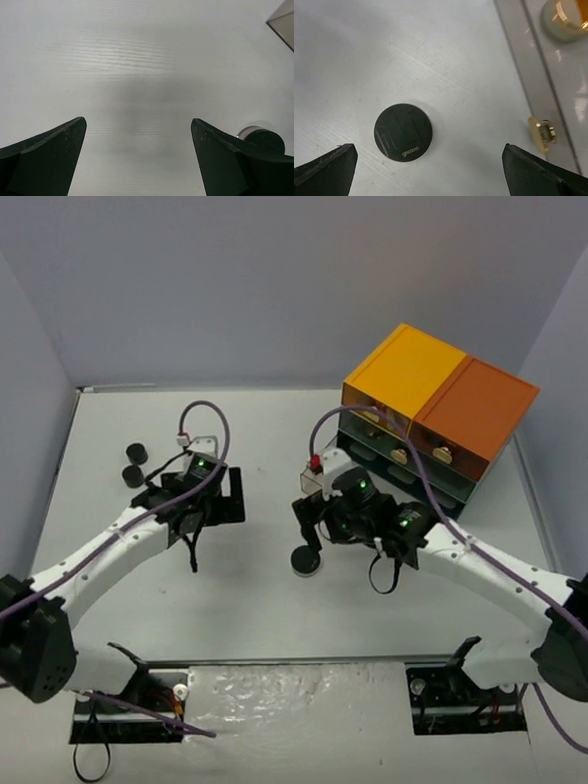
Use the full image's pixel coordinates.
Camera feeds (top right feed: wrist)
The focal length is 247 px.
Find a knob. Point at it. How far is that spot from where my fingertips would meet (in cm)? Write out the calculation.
Where the fingertips would meet: pixel (427, 149), depth ≈ 14.9 cm
Knob: pixel (541, 133), depth ≈ 23.5 cm
Ahead = object depth − fingertip depth = 23.5 − 14.9 = 8.6 cm
Right of the fingertips ≈ 10.9 cm
Down from the fingertips ≈ -0.3 cm
Straight-line distance = √(ahead² + right² + down²) = √(8.6² + 10.9² + (-0.3)²) = 13.9 cm
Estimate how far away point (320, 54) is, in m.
0.286
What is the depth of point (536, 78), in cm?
27.6
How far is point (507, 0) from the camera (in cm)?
27.6
